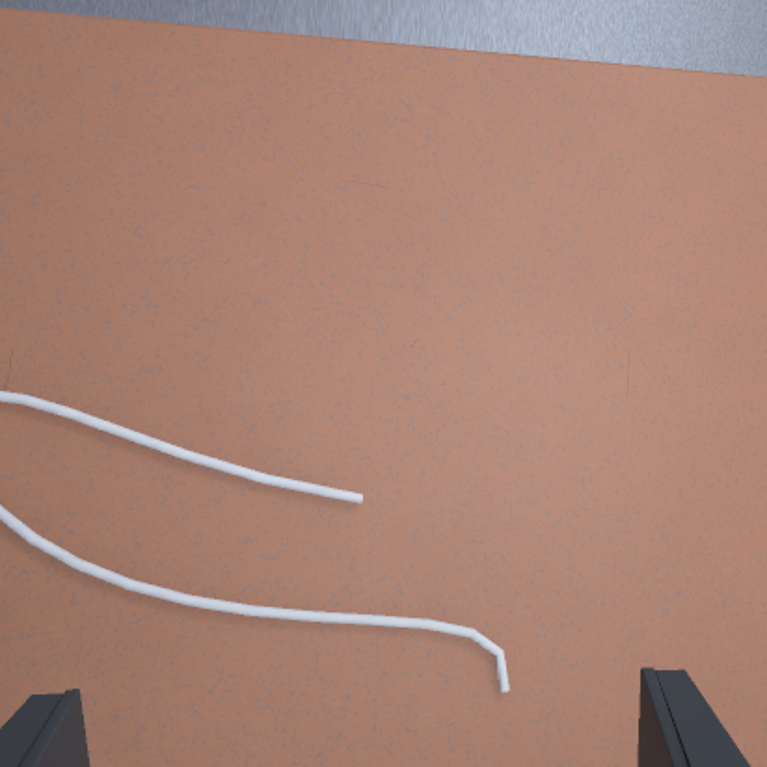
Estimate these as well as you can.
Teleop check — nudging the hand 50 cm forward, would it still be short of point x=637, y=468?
no

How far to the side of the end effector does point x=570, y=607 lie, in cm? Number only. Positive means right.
+5.9

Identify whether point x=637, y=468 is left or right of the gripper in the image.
right

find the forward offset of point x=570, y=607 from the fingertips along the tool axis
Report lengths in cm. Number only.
24.6

